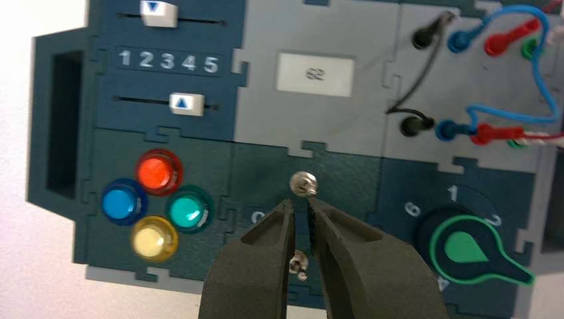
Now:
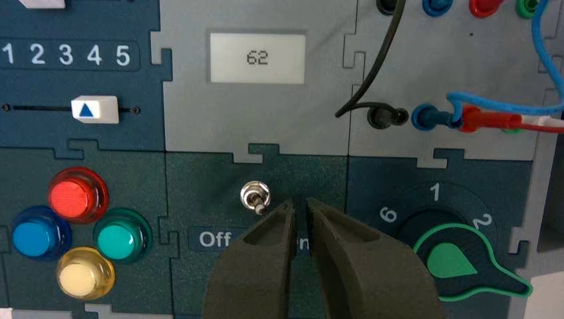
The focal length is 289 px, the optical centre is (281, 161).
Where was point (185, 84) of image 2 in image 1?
[256, 90]
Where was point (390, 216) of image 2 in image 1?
[414, 210]
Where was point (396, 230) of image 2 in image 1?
[417, 223]
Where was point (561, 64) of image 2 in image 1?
[557, 96]
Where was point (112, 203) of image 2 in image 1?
[184, 180]
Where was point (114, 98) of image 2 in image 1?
[201, 95]
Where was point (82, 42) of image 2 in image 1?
[181, 52]
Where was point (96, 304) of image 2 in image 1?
[157, 267]
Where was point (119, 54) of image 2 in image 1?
[208, 63]
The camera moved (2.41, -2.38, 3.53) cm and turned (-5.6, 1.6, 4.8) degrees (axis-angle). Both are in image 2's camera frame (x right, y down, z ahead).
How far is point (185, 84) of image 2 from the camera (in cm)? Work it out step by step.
In image 1: (256, 90)
Lens distortion: small
Corrected for the turn = (256, 90) rotated by (5.6, -1.6, -4.8) degrees = (240, 62)
Shift in x = 240 - 185 = 55 px
Pixels from centre = 240 - 281 = -41 px
Depth = (focal length * move right - pixels from centre * move ahead) / shift = (289 * 2.41 - (-41) * 3.53) / 55 = (696.49 - (-144.73)) / 55 = 841.22 / 55 = 15.3 cm
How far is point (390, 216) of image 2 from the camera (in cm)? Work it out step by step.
In image 1: (414, 210)
Lens distortion: small
Corrected for the turn = (414, 210) rotated by (5.6, -1.6, -4.8) degrees = (405, 170)
Shift in y = 170 - 216 = -46 px
Pixels from centre = 170 - 161 = 9 px
Depth = (focal length * move down - pixels from centre * move ahead) / shift = (289 * (-2.38) - 9 * 3.53) / (-46) = (-687.82 - 31.77) / (-46) = -719.59 / (-46) = 15.6 cm
